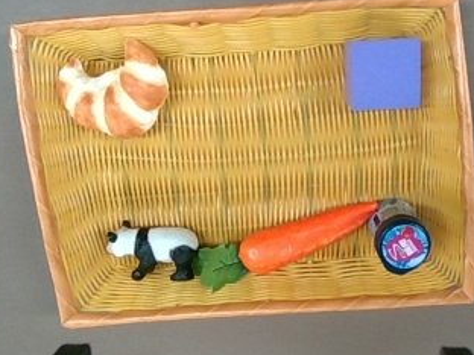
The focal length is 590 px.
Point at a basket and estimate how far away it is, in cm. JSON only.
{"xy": [255, 146], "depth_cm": 58.8}
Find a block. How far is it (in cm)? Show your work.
Pixel: (383, 69)
Endpoints: (345, 74), (421, 74)
Size in the image = 421 - 345 = 76 px
Real size: about 6.6 cm
Depth = focal length * real size / size in the image = 590 * 6.6 / 76 = 51.2 cm
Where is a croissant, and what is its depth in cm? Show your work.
Pixel: (117, 103)
Endpoints: (69, 112), (164, 76)
Size in the image = sqrt((164 - 69)^2 + (112 - 76)^2) = 102 px
Real size: about 9.6 cm
Depth = focal length * real size / size in the image = 590 * 9.6 / 102 = 55.5 cm
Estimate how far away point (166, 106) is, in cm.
58.2
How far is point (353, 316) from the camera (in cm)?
61.9
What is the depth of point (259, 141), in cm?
58.7
